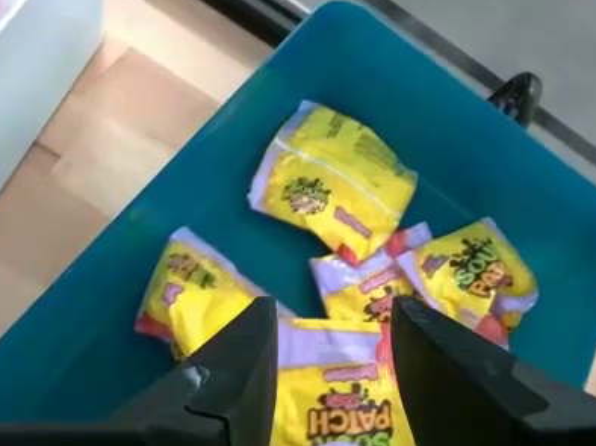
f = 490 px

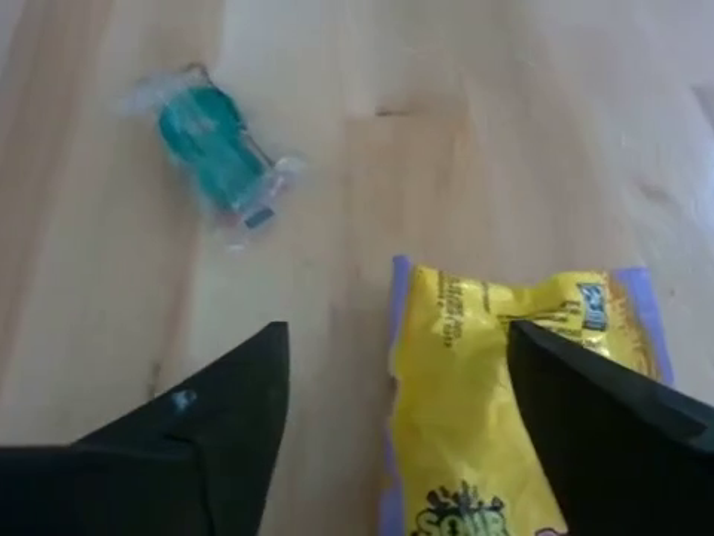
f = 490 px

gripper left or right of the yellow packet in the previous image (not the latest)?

right

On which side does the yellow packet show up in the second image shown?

right

